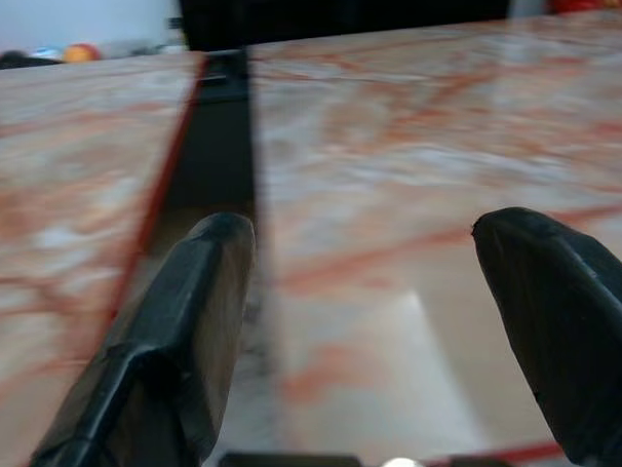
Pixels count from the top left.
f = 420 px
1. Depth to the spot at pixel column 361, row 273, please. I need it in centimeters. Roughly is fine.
The spot at pixel column 361, row 273 sits about 23 cm away.
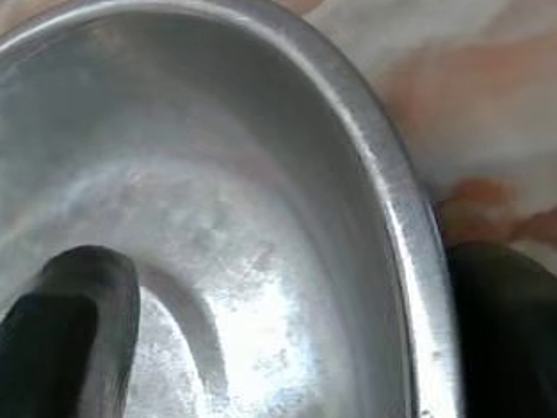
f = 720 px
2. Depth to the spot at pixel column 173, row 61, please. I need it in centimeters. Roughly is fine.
The spot at pixel column 173, row 61 sits about 14 cm away.
